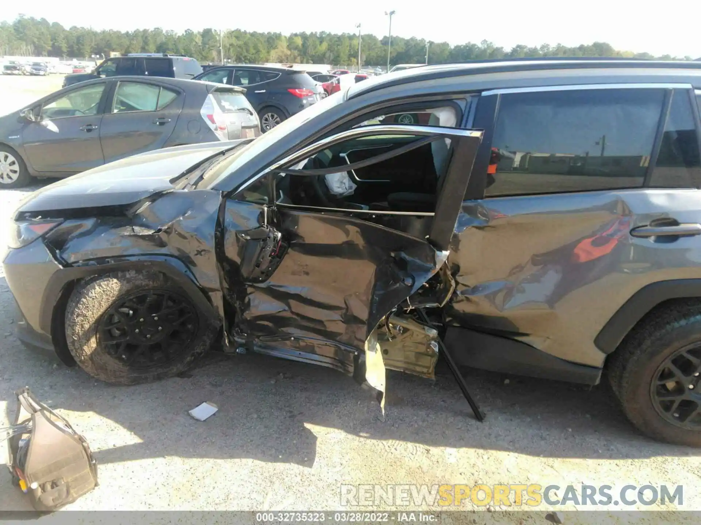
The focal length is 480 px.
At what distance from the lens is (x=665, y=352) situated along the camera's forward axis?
238 centimetres

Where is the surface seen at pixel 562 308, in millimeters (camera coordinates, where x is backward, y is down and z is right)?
(-2418, 236, 1074)

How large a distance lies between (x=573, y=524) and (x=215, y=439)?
1.78 meters

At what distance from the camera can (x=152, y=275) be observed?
268 cm

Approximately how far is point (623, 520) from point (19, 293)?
131 inches

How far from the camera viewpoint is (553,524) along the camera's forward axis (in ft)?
7.02

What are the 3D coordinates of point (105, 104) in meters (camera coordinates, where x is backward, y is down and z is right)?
(-6.64, -2.20, -3.41)

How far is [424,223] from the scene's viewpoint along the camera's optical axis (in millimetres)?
2326

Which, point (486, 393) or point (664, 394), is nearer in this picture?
point (664, 394)

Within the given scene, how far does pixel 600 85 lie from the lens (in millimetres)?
2352

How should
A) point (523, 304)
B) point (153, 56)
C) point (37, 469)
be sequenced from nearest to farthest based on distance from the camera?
point (37, 469) < point (523, 304) < point (153, 56)

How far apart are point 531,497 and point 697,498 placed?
782 millimetres

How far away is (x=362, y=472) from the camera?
7.77ft

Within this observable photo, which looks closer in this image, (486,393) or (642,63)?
(642,63)

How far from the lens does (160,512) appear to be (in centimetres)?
212

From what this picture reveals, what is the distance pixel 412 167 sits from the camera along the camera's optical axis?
344 cm

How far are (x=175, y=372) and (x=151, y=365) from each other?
5.9 inches

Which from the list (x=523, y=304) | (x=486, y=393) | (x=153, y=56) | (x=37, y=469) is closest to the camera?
(x=37, y=469)

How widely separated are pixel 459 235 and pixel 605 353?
0.98 metres

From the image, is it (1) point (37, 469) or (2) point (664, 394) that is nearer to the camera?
(1) point (37, 469)

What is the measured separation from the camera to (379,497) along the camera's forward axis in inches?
88.1

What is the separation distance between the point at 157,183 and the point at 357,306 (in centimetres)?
140

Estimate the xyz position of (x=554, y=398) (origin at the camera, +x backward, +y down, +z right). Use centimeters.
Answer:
(-297, 85, 127)
